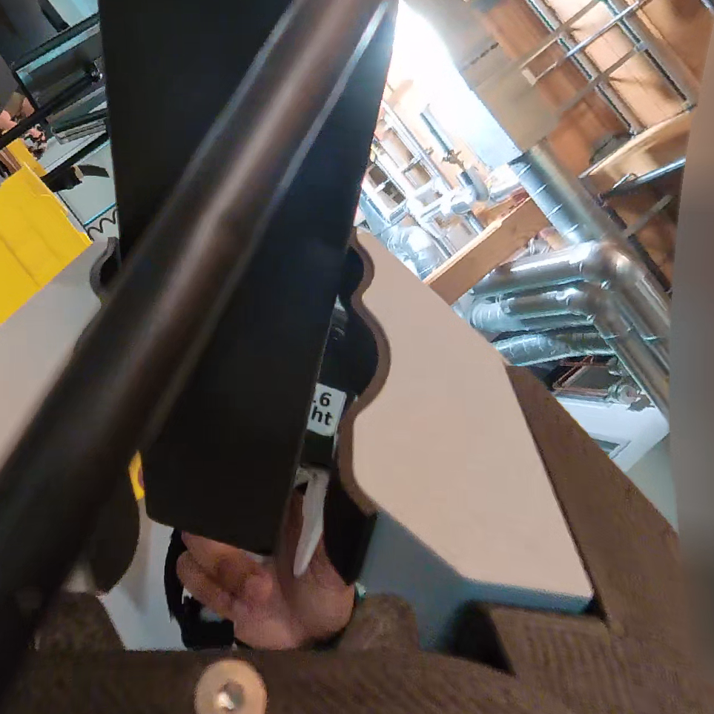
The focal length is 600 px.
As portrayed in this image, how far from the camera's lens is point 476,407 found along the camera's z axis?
3.59 inches

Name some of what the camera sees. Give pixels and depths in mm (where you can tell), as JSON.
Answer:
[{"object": "yellow bin", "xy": [6, 250], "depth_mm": 424}, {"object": "thick black cable", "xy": [183, 235]}, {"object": "black hub", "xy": [237, 235], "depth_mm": 51}]

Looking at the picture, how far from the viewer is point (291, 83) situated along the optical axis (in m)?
0.053

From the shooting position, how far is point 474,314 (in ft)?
15.211

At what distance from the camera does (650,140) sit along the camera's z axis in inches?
120.43

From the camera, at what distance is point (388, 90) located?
4.326 metres

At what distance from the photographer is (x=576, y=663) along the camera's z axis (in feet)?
0.214

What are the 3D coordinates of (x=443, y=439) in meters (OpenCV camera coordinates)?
(0.010, 0.010, 0.085)

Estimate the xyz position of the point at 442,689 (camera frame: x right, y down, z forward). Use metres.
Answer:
(0.006, 0.028, 0.057)

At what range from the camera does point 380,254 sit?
0.122 m

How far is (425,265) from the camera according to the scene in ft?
14.724
